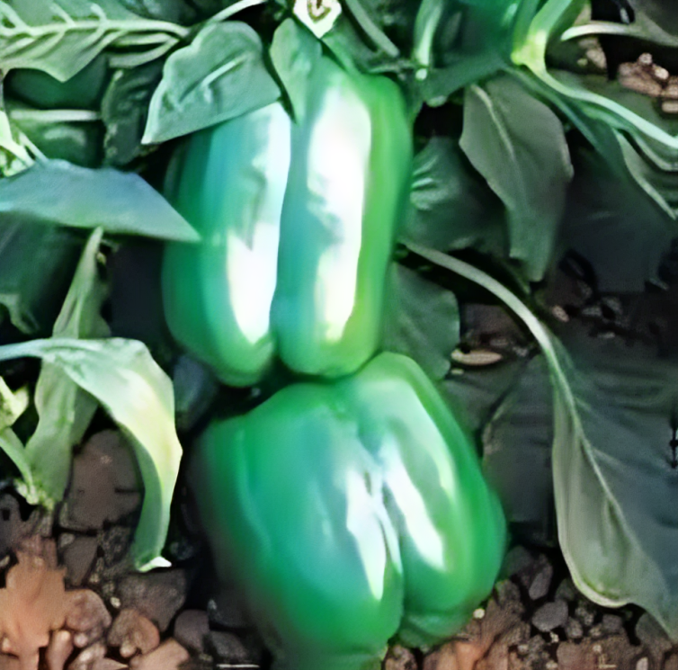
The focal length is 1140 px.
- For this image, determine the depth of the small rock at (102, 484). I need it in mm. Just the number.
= 360
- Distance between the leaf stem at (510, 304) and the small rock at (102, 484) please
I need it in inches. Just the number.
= 6
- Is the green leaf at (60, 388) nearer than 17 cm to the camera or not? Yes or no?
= no
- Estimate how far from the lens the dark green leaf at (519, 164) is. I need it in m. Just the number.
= 0.36
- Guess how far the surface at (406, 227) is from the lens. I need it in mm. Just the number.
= 358
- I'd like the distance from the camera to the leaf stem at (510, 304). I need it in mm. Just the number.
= 362
